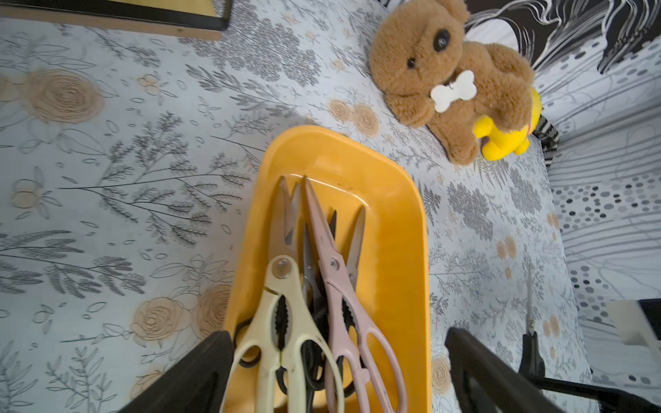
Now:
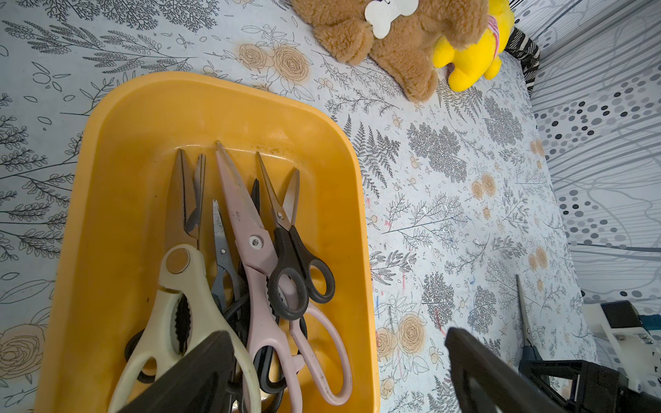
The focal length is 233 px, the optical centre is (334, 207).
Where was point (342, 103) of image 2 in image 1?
[400, 156]
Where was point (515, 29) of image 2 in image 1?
[540, 115]
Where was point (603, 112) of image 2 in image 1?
[615, 199]
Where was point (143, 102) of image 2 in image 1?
[289, 144]
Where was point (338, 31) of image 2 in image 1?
[408, 102]
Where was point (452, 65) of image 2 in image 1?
[487, 138]
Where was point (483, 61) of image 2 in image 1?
[516, 140]
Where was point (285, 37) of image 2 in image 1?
[363, 98]
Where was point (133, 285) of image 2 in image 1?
[242, 281]
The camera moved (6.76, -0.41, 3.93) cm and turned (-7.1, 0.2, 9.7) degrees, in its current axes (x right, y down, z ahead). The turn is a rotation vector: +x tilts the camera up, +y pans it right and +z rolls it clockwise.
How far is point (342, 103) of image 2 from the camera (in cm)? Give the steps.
Same point in image 1: (400, 156)
Lens distortion: small
Corrected for the turn = (400, 156) rotated by (7.1, -0.2, -9.7) degrees = (389, 114)
Shift in x = 389 − 342 = 47 px
Pixels from centre = 389 − 334 = 55 px
Depth = (focal length × move right − pixels from centre × move ahead) ÷ shift = (233 × 6.76 − 55 × 3.93) ÷ 47 = (1575.08 − 216.15) ÷ 47 = 1358.93 ÷ 47 = 28.9 cm
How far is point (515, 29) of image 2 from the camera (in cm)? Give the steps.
Same point in image 1: (540, 115)
Lens distortion: small, but non-square pixels can throw off triangulation
Depth by eye ≈ 53.5 cm
